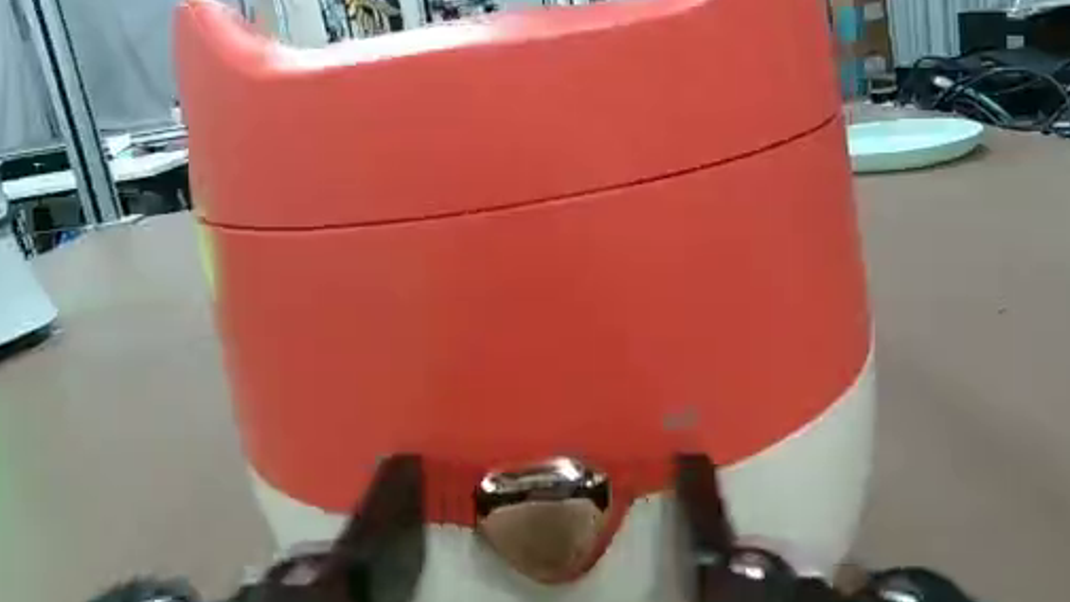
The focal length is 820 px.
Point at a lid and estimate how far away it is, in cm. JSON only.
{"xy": [526, 107], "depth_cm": 14.3}
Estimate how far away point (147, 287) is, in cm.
76.7
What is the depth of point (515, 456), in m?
0.15
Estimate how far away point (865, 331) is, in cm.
19.7
